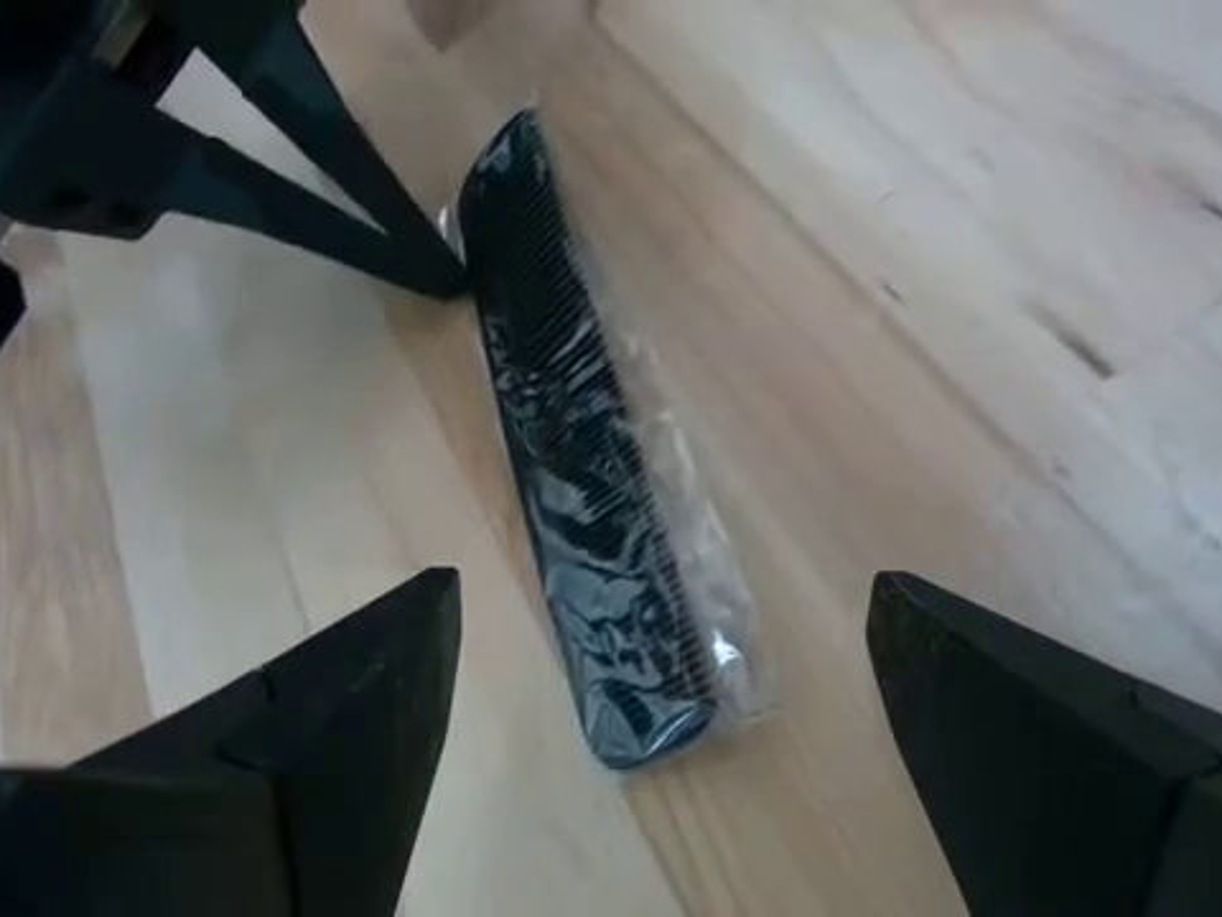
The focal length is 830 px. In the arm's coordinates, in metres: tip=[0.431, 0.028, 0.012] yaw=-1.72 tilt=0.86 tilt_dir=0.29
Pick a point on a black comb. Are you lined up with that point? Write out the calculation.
Black comb: at (607, 569)
Where the gripper would land if it went straight down: (727, 637)
Error right in the image ~ -0.019 m
Error up in the image ~ 0.012 m
Image right, in the arm's axes = (cos(yaw), sin(yaw)) = (cos(-1.72), sin(-1.72)) = (-0.149, -0.989)
Image up, in the arm's axes = (-sin(yaw), cos(yaw)) = (0.989, -0.149)
Move = error right * image right + error up * image up = -0.019 * (-0.149, -0.989) + 0.012 * (0.989, -0.149) = (0.015, 0.017) m
Goal = tip + move = (0.431, 0.028) + (0.015, 0.017) = (0.446, 0.045) m
Length of the move = sqrt(0.015**2 + 0.017**2) = 0.023 m
Lined up (within 0.02 m)? 0.023 >= 0.02, so no
